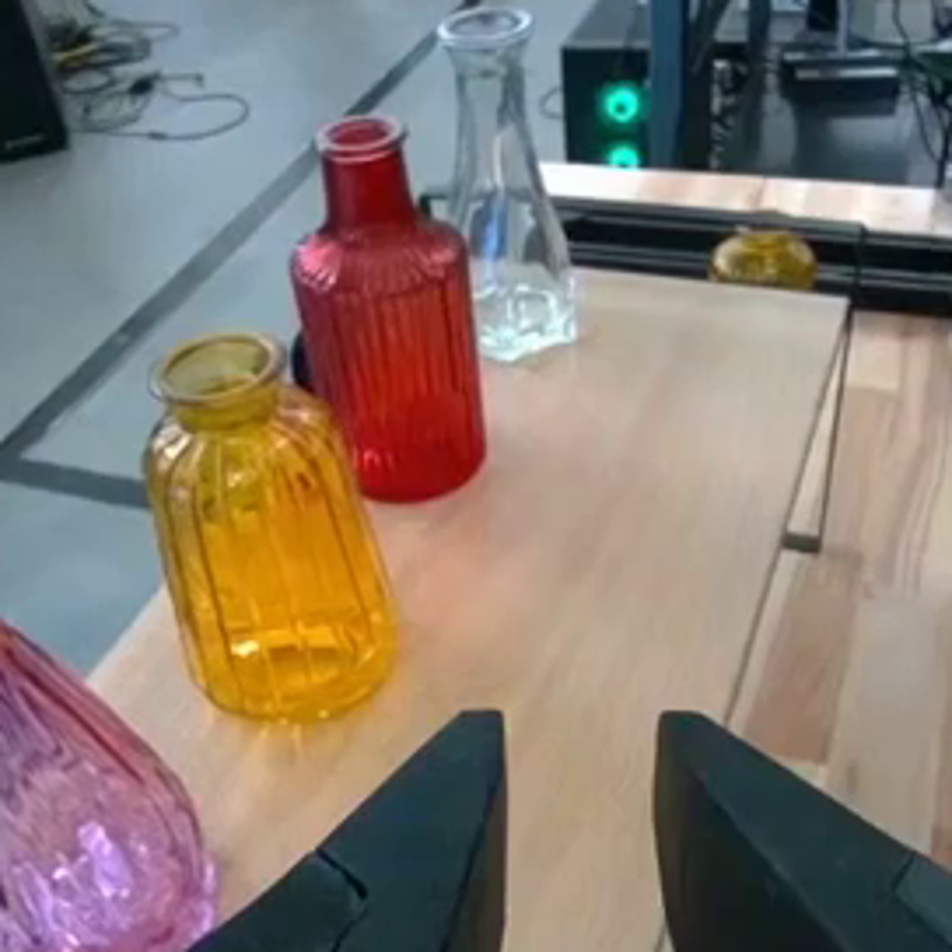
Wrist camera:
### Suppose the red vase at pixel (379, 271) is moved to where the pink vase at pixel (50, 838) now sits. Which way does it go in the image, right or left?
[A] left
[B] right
A

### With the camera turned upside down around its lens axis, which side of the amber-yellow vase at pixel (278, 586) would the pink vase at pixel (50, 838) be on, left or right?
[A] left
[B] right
B

